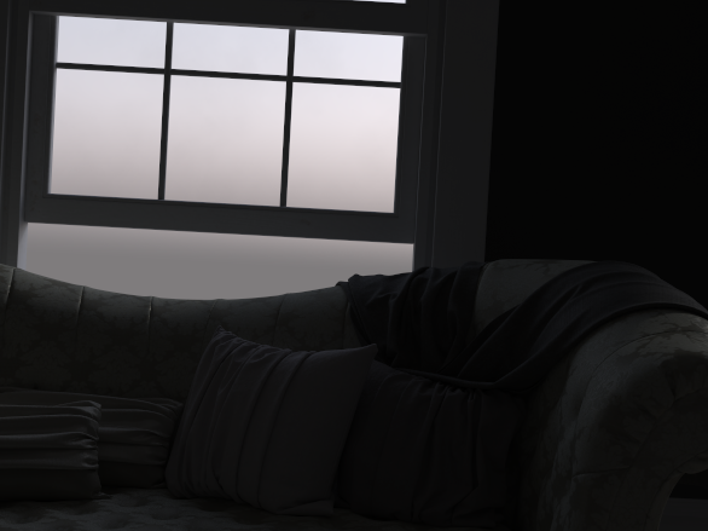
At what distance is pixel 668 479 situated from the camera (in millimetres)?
2123

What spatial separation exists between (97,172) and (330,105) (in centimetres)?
85

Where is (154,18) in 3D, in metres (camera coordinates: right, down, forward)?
(-0.69, -0.84, 3.72)

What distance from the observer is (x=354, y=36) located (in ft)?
12.4

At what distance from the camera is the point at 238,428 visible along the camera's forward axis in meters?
2.74

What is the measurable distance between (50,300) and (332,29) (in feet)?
4.41

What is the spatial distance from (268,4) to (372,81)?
1.45 ft

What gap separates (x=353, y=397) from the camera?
9.09ft

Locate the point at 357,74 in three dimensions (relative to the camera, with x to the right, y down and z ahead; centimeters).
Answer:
(1, -67, 379)

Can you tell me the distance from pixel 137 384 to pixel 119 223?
33.3 inches

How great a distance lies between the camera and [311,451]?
8.85ft

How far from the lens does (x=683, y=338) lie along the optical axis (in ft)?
7.49

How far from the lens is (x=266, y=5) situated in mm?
3709

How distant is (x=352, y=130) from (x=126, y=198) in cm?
83

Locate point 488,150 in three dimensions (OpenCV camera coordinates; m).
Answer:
(0.46, -0.39, 3.67)

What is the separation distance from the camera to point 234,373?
2849 mm

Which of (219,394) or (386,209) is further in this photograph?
(386,209)

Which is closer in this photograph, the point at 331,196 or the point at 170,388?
the point at 170,388

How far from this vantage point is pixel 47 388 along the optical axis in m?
3.08

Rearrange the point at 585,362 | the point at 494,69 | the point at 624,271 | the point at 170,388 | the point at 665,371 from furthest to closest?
1. the point at 494,69
2. the point at 170,388
3. the point at 624,271
4. the point at 585,362
5. the point at 665,371

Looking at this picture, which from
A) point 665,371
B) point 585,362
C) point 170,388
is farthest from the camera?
point 170,388

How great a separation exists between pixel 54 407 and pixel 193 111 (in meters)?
1.37

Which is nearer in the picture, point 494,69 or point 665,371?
point 665,371
